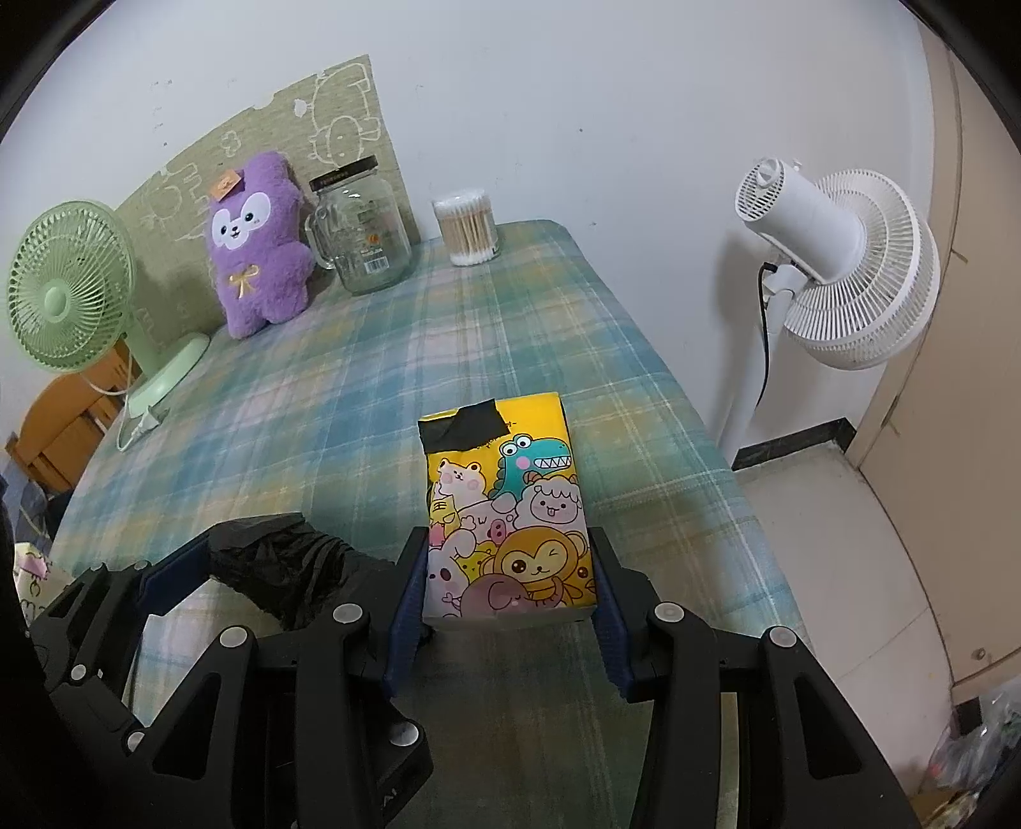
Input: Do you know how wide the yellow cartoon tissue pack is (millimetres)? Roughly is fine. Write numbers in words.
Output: forty-six millimetres
